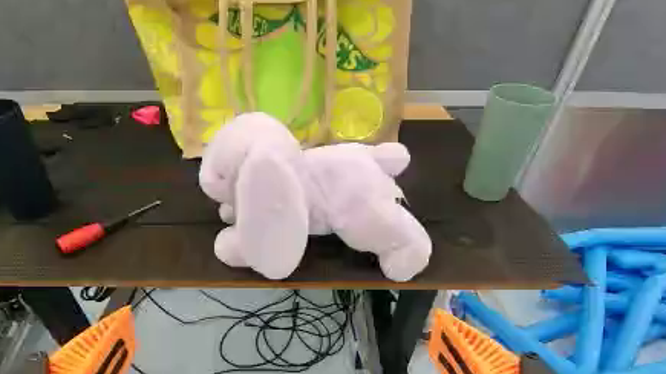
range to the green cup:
19.9 inches
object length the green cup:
7.0 inches
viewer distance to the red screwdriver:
21.1 inches
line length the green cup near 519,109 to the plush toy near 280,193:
14.5 inches
